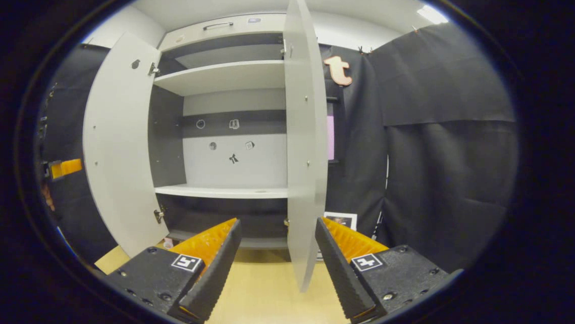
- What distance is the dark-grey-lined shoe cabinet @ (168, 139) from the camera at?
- Close to 525 millimeters.
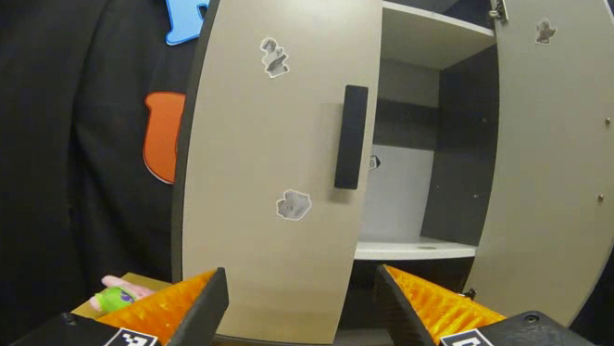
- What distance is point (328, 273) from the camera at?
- Close to 407 millimeters.
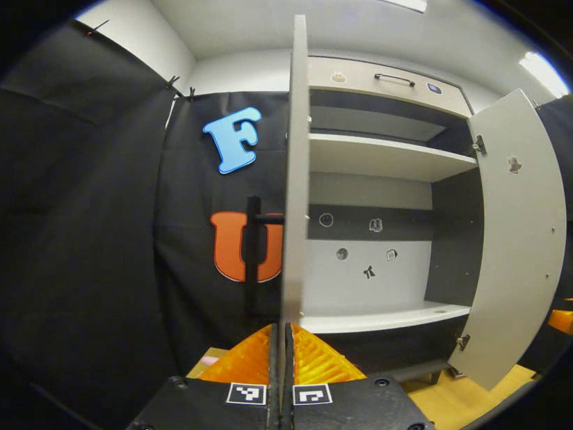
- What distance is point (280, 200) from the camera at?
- Close to 863 millimeters.
